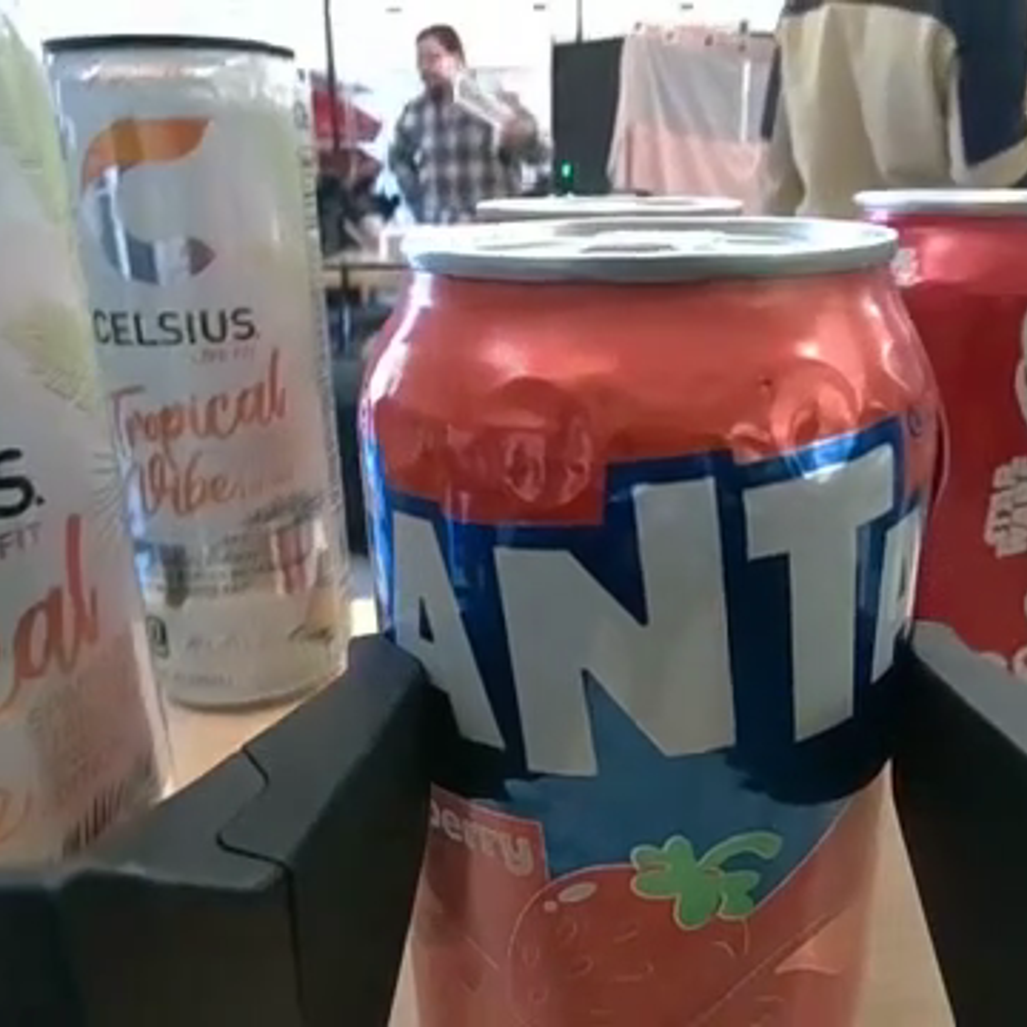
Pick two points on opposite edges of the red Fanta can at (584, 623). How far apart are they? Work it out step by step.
True size ~ 5.4 cm
Opposite edges: (383, 623), (905, 623)
Size in pixels = 905 - 383 = 522 px
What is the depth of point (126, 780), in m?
0.117
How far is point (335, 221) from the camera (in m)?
3.174
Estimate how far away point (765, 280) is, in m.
0.081
